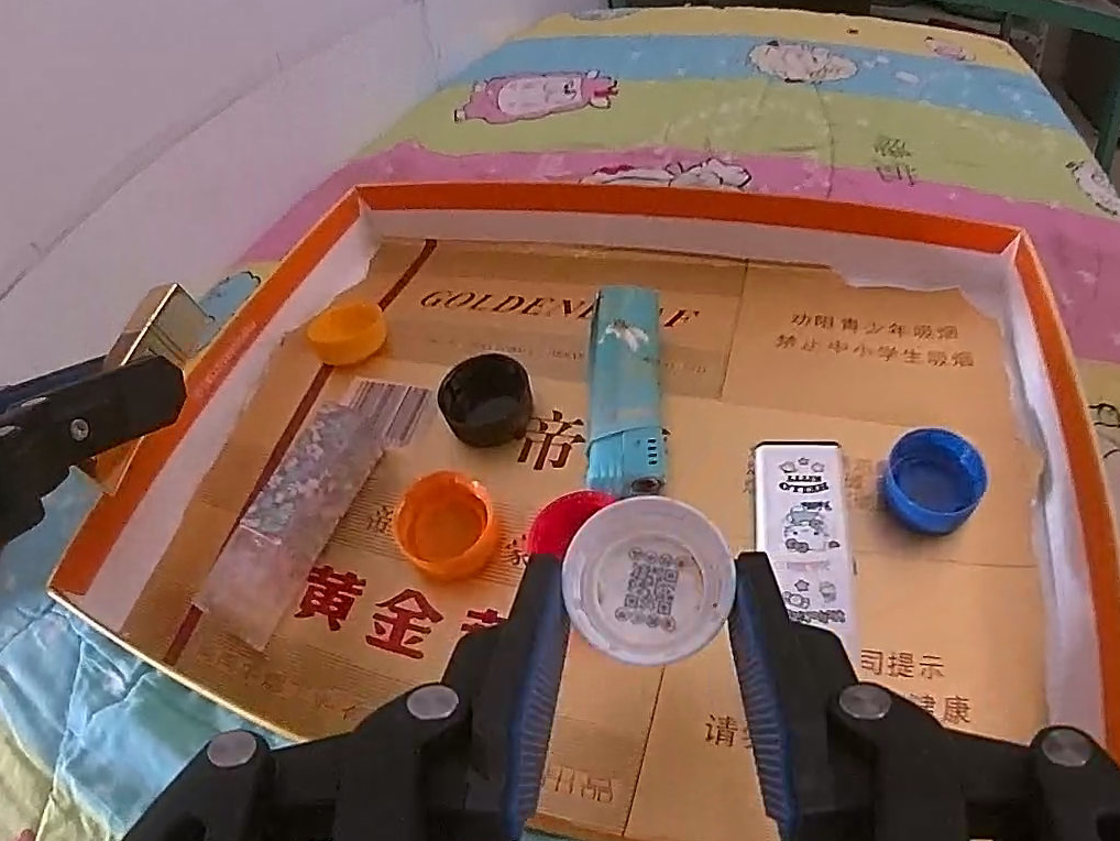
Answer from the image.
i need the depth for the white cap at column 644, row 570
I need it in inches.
4.7 inches

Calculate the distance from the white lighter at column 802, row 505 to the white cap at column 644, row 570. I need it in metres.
0.073 metres

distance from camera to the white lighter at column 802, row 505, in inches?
7.0 inches

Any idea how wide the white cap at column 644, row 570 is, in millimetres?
30 millimetres

